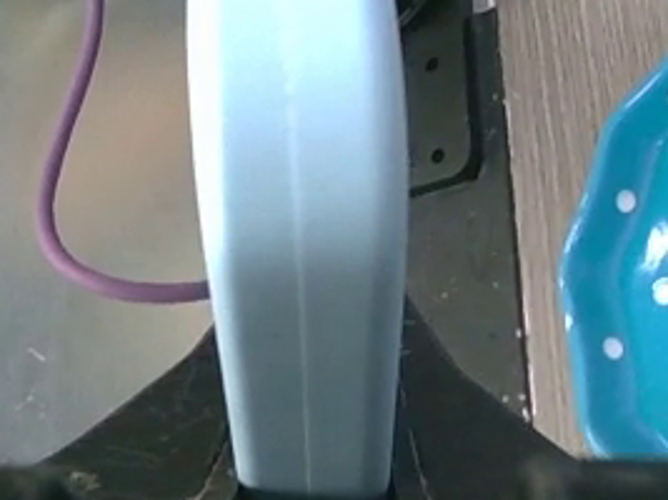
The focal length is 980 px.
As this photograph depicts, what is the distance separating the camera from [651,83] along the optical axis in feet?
0.997

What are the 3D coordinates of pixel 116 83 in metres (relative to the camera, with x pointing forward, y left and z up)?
(0.565, 0.126, 0.097)

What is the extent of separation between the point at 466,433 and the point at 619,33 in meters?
0.287

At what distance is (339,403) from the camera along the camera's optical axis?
66 millimetres

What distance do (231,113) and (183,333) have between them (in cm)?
42.4

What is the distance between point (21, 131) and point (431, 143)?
1.131ft

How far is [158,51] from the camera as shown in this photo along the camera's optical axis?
0.542m

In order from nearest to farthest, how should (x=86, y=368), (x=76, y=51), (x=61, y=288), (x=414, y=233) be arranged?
(x=414, y=233), (x=86, y=368), (x=61, y=288), (x=76, y=51)

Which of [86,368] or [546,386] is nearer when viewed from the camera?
[546,386]

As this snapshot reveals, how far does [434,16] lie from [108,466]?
13.38 inches

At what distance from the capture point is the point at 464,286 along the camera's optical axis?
36.5 cm

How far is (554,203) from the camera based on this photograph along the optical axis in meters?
0.348

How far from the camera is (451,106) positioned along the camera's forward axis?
1.242 feet

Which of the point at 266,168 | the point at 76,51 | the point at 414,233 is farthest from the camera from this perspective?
the point at 76,51

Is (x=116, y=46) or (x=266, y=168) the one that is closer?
(x=266, y=168)

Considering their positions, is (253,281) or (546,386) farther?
(546,386)

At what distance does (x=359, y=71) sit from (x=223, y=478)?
0.037 meters

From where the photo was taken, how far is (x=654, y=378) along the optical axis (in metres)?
0.299

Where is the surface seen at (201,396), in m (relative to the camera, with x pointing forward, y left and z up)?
(0.097, 0.013, -0.014)

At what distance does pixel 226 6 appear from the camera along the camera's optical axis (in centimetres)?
5.4

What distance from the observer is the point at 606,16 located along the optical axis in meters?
0.350

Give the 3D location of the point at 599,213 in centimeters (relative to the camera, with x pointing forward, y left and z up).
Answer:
(31.2, -8.5, 1.2)
